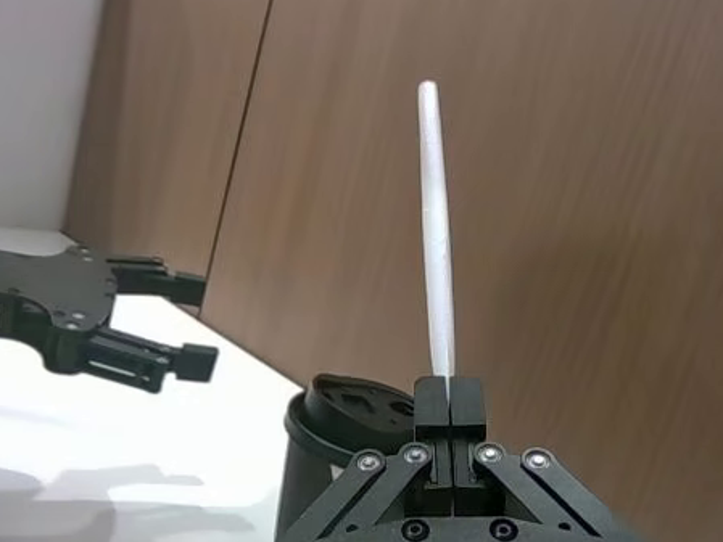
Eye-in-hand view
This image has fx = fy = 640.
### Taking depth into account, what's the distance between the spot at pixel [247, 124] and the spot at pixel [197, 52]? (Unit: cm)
~17.9 cm

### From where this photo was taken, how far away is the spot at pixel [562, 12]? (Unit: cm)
The camera is 47.6 cm from the spot at pixel [562, 12].

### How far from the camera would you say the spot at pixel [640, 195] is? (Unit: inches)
Maybe 16.8 in.

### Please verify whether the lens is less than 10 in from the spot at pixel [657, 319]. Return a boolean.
false

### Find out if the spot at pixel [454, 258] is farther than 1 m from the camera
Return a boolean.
false

